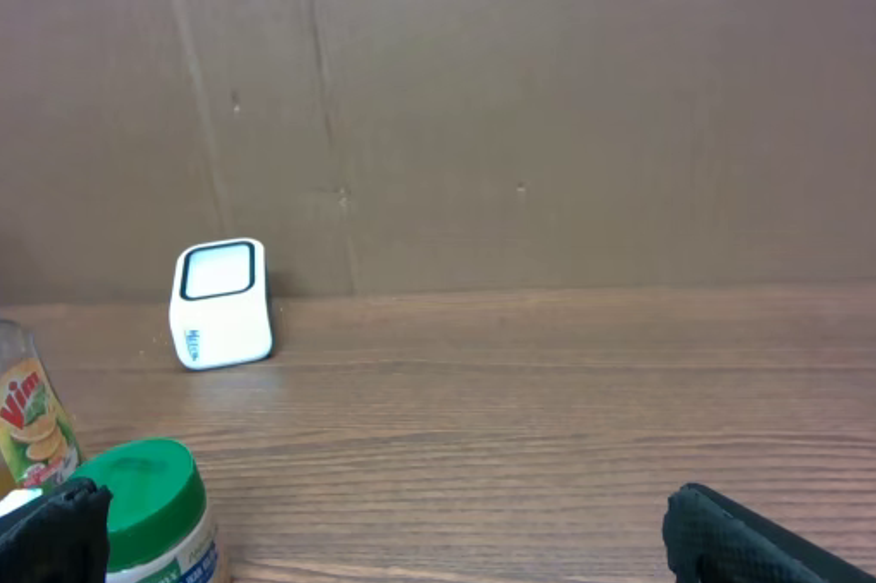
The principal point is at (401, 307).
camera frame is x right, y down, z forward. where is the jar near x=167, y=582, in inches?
(-4.3, 5.1, 10.2)
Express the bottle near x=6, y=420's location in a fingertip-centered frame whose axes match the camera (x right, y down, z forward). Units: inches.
(-9.1, 1.3, 9.1)
